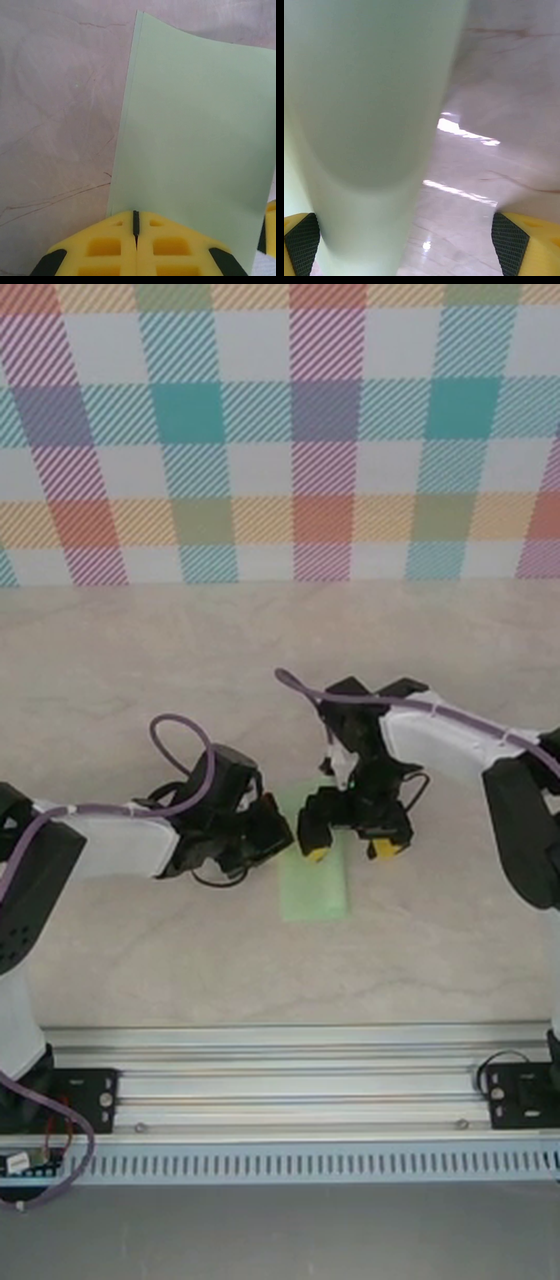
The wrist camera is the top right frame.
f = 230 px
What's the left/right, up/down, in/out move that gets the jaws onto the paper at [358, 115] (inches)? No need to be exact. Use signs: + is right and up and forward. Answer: -1, 2, 0
